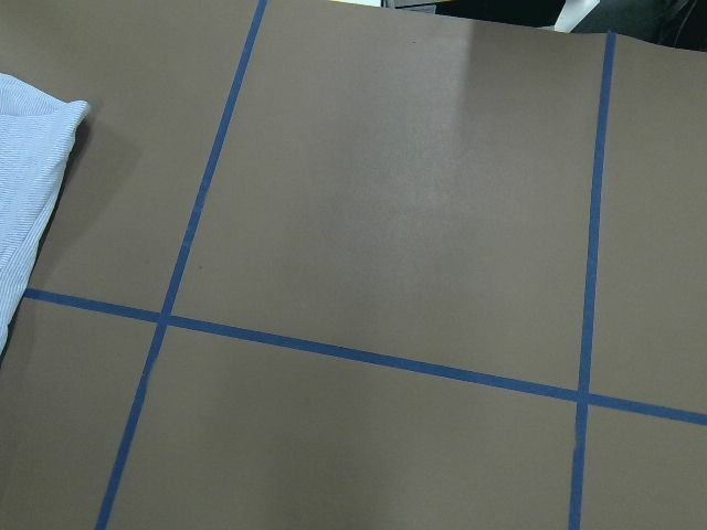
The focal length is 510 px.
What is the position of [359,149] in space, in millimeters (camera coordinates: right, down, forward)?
(5, -121, 542)

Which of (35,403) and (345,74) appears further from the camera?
(345,74)

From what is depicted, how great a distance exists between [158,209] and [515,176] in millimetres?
370

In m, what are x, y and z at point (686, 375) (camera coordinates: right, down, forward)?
(0.305, 0.104, 0.468)

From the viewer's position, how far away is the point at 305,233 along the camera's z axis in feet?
1.694

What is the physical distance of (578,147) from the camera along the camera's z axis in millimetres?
536

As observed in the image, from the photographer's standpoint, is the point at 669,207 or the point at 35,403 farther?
the point at 669,207

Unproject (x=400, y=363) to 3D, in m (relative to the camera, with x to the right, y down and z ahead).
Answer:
(0.043, 0.094, 0.477)

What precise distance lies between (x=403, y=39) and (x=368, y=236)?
0.241 m

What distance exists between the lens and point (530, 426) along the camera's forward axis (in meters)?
0.459

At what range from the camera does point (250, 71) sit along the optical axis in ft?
1.880

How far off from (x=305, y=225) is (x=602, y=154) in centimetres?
31.9

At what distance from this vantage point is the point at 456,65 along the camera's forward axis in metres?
0.568

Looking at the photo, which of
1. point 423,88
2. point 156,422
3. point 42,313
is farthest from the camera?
point 423,88

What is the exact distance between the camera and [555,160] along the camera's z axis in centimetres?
53.3

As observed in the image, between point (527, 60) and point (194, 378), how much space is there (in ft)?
1.595

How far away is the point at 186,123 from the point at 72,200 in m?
0.143

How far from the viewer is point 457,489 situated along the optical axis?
44.5 centimetres

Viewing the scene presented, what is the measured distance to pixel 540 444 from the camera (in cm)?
45.4

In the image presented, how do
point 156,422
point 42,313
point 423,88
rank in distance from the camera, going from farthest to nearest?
1. point 423,88
2. point 42,313
3. point 156,422

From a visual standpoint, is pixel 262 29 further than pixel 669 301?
Yes

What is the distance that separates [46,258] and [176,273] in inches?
5.29

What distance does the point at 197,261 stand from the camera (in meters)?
0.510
